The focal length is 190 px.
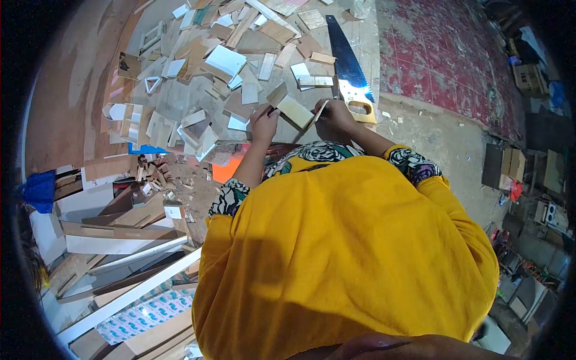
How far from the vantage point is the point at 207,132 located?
1.614 ft

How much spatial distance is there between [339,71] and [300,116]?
0.624ft

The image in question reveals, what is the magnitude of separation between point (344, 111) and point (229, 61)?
14.88 inches

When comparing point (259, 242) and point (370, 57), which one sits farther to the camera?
point (370, 57)

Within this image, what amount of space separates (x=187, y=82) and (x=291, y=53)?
354 millimetres

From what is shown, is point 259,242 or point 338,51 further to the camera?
point 338,51

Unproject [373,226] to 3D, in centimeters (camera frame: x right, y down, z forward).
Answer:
(7.4, 4.0, 16.9)

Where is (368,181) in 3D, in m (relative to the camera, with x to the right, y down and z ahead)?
(0.090, -0.006, 0.225)

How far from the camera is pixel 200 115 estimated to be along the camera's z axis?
470 mm

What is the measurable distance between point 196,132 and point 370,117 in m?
0.525

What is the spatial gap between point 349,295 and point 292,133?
0.461 meters

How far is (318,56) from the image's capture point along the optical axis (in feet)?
1.460

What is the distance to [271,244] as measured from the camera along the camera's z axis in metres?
0.199

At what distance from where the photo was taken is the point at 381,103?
1139 mm

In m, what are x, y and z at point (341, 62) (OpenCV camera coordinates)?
(0.133, -0.375, 0.456)

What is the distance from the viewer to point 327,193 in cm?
22.5

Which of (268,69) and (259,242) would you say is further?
(268,69)

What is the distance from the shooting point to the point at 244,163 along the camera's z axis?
1.360 feet

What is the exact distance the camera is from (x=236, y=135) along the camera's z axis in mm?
521

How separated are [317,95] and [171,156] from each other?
1389 millimetres

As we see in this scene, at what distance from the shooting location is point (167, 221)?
1292mm
